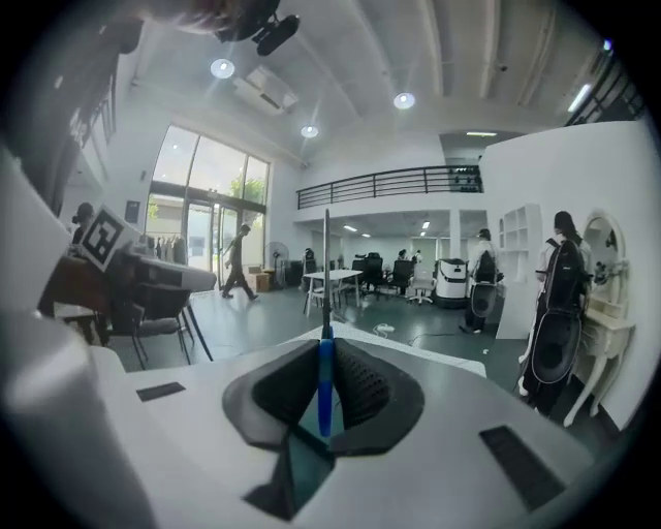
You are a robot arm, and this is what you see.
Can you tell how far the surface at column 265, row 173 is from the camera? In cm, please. 483
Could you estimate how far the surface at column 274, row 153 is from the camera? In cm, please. 466
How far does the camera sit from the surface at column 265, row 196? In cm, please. 492
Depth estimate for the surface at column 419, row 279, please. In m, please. 3.31
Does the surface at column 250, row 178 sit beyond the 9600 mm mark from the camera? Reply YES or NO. NO
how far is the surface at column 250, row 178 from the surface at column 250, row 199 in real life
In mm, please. 724
